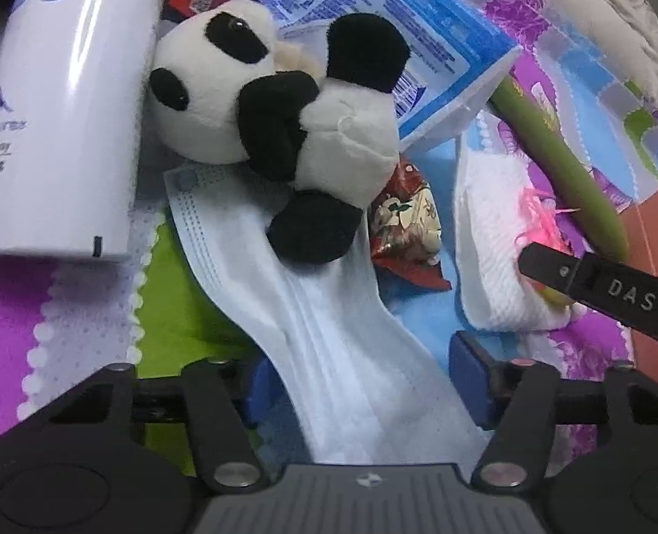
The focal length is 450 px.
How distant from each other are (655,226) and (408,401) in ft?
0.933

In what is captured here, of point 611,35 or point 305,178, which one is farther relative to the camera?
point 611,35

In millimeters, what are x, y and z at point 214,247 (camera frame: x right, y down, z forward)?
(-43, -7, 167)

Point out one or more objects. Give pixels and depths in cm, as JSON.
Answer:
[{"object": "pale blue pleated face mask", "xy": [349, 333], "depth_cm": 17.1}]

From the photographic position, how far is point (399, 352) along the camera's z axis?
168 millimetres

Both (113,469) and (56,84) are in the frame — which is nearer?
(113,469)

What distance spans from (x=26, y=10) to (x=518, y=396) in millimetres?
175

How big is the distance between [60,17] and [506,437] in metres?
0.159

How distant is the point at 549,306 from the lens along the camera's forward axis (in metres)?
0.230

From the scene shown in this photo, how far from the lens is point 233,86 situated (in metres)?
0.141

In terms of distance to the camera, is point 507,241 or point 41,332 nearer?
point 41,332

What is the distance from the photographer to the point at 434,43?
0.659 ft

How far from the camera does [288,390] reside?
13.5 centimetres

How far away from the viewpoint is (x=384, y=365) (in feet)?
0.547

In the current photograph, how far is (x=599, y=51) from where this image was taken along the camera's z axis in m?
0.476

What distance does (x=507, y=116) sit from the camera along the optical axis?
1.045 ft

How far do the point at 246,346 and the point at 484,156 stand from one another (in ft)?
0.647

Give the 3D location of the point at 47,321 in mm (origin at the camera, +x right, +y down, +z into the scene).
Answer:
(-96, 20, 131)
